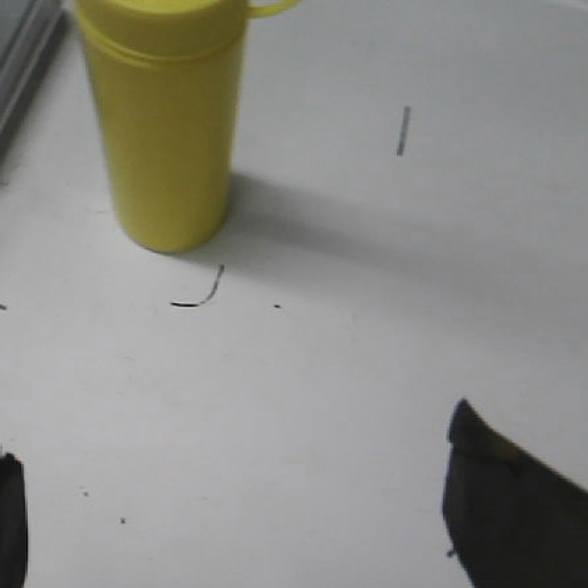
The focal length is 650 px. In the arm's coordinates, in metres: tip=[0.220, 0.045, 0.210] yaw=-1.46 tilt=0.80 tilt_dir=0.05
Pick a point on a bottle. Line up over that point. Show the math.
Bottle: at (164, 58)
Where the gripper would land: (207, 556)
Error right in the image ≈ -0.018 m
Error up in the image ≈ 0.149 m
Image right, in the arm's axes = (cos(yaw), sin(yaw)) = (cos(-1.46), sin(-1.46)) = (0.111, -0.994)
Image up, in the arm's axes = (-sin(yaw), cos(yaw)) = (0.994, 0.111)
Move = error right × image right + error up × image up = -0.018 × (0.111, -0.994) + 0.149 × (0.994, 0.111) = (0.146, 0.034) m
Goal = tip + move = (0.220, 0.045) + (0.146, 0.034) = (0.366, 0.079) m
Distance to move = √(0.146² + 0.034²) = 0.150 m
Lined up already (within 0.02 m)? 0.150 ≥ 0.02, so no
